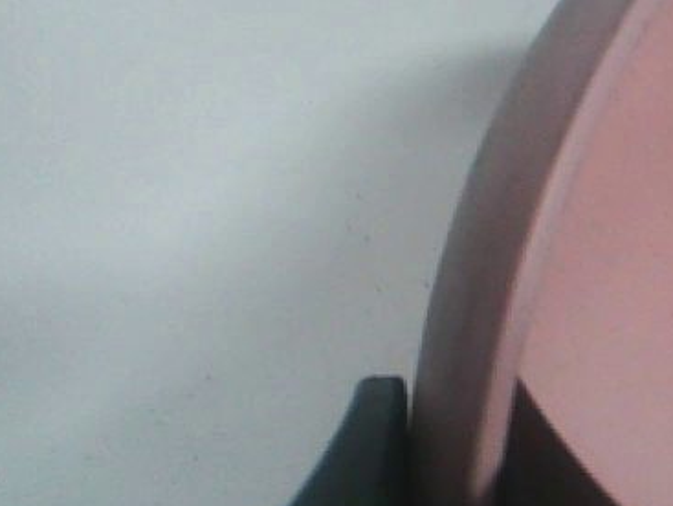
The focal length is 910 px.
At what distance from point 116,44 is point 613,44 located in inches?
6.22

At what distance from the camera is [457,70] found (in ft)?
0.881

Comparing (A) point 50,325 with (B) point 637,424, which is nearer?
(B) point 637,424

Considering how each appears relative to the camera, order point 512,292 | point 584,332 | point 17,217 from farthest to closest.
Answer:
point 17,217
point 584,332
point 512,292

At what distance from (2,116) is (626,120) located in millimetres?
143

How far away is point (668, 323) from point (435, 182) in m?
0.134

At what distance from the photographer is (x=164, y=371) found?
24.1 centimetres

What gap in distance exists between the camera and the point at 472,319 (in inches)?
3.74

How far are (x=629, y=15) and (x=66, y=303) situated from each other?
17.0 cm

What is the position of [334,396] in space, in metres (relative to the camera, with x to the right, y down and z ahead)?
(0.000, 0.041, 0.267)

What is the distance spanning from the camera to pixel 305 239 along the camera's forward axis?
0.254 metres

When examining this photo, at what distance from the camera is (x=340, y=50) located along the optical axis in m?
0.250

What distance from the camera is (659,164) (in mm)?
138

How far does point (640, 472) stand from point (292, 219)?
0.131 metres

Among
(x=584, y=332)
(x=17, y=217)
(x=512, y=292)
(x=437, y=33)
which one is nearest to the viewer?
(x=512, y=292)

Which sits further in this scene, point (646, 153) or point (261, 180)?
point (261, 180)

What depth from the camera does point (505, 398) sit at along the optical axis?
0.090 metres

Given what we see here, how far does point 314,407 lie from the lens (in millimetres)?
264

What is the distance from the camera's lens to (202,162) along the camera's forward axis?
0.237 m

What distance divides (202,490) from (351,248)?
7.6 centimetres

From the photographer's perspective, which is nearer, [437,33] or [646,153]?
[646,153]

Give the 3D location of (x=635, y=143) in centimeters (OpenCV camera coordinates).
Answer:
(4.5, -1.6, 13.4)

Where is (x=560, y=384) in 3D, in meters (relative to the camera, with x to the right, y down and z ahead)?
(0.033, 0.019, 0.133)
